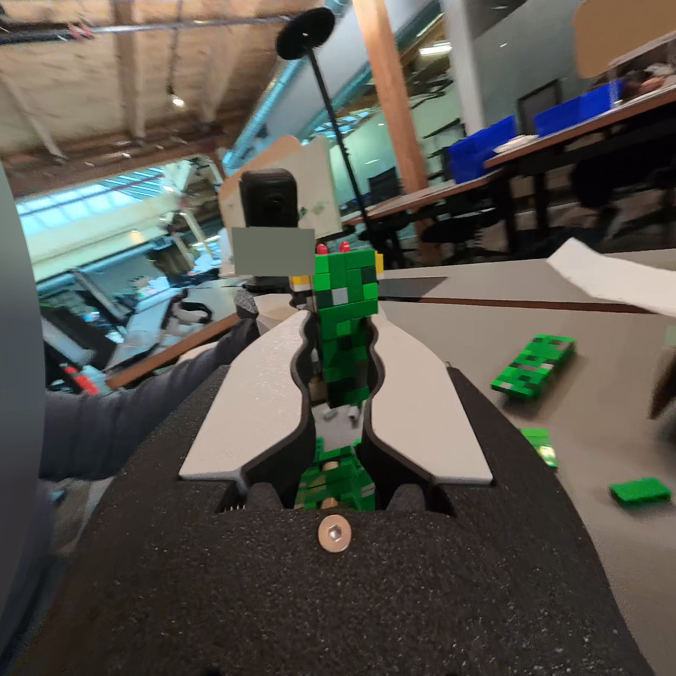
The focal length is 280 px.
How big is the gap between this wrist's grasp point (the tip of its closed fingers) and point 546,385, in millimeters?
227

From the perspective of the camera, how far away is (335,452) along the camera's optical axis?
20.3 cm

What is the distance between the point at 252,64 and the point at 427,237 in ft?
16.10

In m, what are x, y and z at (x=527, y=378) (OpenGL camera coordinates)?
(0.170, -0.037, -0.255)

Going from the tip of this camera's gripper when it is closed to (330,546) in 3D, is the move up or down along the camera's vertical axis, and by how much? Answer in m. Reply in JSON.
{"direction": "down", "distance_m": 0.047}

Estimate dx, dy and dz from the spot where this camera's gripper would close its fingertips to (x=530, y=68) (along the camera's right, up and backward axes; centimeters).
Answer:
(187.7, 261.9, -261.9)

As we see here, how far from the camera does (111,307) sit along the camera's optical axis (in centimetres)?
147.9

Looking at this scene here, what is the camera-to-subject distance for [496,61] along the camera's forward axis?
9.540ft

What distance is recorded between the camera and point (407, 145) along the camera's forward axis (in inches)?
103.63

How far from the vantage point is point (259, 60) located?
470.9cm

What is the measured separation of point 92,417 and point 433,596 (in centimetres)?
42.4

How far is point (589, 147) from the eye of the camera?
117.9 centimetres

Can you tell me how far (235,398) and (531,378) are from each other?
267 millimetres

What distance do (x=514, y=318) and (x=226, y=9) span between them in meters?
5.28

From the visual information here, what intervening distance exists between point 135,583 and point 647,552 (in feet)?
0.75

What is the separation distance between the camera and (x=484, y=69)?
3.00m

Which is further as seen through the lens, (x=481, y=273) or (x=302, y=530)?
(x=481, y=273)

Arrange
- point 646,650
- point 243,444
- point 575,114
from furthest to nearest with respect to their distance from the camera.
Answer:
point 575,114 → point 646,650 → point 243,444

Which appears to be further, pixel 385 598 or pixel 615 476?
pixel 615 476

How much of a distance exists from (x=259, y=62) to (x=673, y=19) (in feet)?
19.04

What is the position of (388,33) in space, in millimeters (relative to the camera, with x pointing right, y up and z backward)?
(423, 2532, -2356)

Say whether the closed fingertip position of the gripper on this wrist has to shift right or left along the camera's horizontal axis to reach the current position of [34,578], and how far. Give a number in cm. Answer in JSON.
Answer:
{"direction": "left", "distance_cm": 26.7}

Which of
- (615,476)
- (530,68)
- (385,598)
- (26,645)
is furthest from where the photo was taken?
(530,68)

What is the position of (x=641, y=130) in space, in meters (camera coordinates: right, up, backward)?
(1.111, 0.762, -1.039)

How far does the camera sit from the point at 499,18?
2.87 metres

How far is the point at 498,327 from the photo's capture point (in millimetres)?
370

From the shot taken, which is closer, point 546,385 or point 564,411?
point 564,411
